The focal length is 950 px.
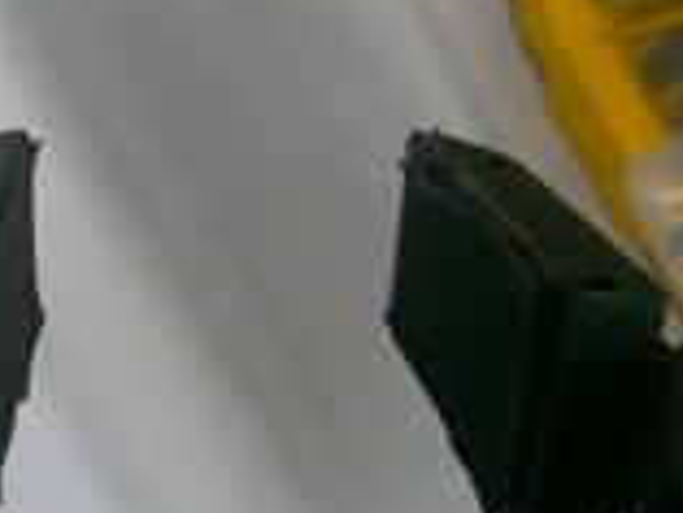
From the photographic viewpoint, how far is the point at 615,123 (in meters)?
0.295

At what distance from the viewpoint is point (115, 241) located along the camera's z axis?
0.263 meters

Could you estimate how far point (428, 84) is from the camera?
0.300 metres

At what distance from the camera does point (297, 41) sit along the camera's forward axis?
0.283 metres

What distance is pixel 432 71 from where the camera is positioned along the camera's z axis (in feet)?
0.987

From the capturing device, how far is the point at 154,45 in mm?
266

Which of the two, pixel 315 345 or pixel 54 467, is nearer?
pixel 54 467

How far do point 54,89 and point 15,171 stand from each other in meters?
0.171

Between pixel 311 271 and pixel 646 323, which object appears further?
pixel 311 271

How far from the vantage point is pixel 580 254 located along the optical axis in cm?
8.6

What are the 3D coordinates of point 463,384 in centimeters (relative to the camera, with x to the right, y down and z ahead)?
(1.1, 1.2, 9.6)

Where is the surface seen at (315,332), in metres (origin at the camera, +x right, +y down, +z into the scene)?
(-0.009, 0.022, 0.287)

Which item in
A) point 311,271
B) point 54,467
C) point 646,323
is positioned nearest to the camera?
point 646,323

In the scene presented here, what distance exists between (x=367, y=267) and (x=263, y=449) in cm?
6.2

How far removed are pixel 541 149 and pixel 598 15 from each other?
4.7cm

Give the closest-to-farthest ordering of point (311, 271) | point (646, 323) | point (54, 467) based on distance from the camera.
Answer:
point (646, 323)
point (54, 467)
point (311, 271)

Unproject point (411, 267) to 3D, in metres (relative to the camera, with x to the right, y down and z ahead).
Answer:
(0.007, 0.001, 0.112)

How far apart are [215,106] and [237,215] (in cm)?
3.2

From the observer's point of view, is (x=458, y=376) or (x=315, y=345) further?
(x=315, y=345)

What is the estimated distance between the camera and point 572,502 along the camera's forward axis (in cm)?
8.7

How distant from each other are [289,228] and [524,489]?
19.9cm

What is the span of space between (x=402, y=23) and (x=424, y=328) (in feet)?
0.678

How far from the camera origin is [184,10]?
10.61 inches
